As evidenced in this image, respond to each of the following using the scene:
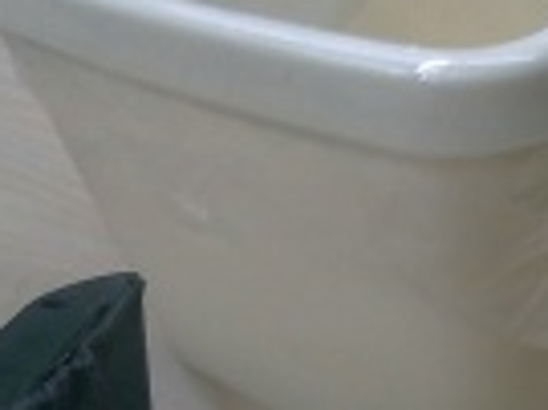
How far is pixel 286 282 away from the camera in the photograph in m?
0.22

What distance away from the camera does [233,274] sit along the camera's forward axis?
0.23 m

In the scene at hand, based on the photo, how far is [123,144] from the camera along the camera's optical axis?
0.22 meters

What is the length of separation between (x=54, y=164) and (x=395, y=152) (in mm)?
265

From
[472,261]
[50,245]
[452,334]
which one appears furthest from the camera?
[50,245]

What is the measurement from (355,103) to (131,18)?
2.01 inches

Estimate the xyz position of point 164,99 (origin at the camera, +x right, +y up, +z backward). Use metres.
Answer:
(-0.023, 0.022, -0.193)

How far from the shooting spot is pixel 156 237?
24.6 cm

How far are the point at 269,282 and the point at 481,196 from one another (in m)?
0.08

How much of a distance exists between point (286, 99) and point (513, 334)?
7.7 cm

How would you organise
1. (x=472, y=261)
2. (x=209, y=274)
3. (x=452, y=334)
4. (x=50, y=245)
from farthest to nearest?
(x=50, y=245) → (x=209, y=274) → (x=452, y=334) → (x=472, y=261)

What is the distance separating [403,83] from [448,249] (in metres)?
0.04

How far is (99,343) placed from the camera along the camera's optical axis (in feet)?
0.27

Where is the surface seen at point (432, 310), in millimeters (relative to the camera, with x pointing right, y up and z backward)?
(35, -23, -189)

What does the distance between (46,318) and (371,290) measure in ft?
0.39

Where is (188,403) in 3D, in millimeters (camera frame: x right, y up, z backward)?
(-27, -65, -289)

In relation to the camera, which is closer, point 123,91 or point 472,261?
point 472,261

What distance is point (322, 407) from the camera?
25.8cm

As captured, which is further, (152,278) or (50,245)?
(50,245)

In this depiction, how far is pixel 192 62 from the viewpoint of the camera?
17.3cm

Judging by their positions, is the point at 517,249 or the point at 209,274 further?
the point at 209,274

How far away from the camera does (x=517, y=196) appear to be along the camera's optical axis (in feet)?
0.53

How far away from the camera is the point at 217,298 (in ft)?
0.81
